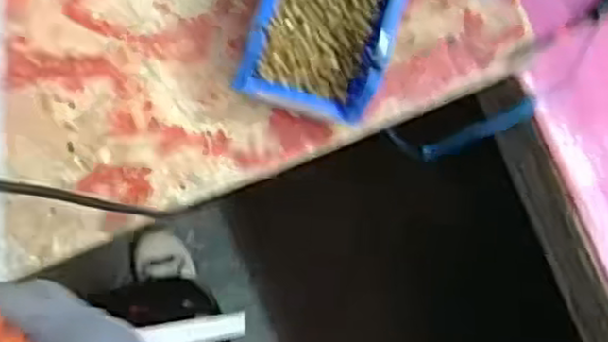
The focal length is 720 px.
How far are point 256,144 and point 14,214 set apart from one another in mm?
189

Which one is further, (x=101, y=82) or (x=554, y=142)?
(x=554, y=142)

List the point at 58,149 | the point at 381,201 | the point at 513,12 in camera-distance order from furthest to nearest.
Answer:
the point at 381,201 → the point at 513,12 → the point at 58,149

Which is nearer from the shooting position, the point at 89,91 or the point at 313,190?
the point at 89,91

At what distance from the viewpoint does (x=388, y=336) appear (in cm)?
134.7

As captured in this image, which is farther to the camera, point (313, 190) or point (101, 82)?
point (313, 190)

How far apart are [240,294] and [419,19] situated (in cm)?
83.3

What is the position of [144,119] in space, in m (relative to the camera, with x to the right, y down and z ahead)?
(-0.124, -0.040, 0.552)

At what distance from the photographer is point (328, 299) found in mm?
1443

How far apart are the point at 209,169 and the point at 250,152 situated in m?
0.035

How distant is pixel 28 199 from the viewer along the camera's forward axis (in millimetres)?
526

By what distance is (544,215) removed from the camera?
684 millimetres

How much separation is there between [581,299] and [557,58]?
23.0 cm

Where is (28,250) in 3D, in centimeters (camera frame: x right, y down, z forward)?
(-20.4, 5.9, 52.9)

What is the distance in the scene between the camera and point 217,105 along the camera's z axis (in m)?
0.558

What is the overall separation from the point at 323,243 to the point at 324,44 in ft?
3.037

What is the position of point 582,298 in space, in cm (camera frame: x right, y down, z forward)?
(25.2, 11.4, 69.2)

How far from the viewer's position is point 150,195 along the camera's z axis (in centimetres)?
54.7

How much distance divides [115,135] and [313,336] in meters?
1.014

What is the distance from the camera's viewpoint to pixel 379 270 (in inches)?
53.02

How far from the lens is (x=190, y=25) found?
0.548 meters

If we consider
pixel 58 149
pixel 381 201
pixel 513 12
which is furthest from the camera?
pixel 381 201

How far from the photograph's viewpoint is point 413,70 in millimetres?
581
